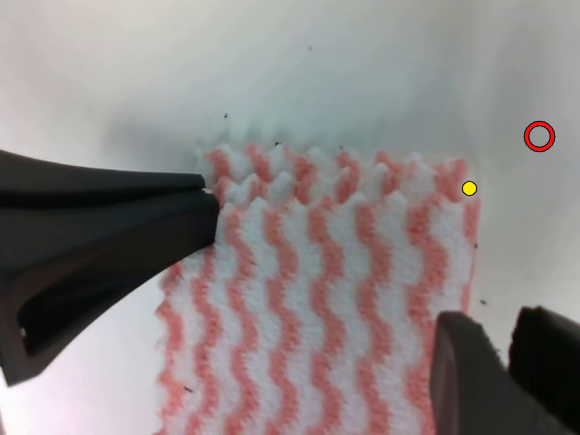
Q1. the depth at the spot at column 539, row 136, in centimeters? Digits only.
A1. 14.9

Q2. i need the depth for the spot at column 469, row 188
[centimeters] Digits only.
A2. 15.6

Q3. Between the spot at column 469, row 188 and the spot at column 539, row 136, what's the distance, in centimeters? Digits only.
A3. 2.2

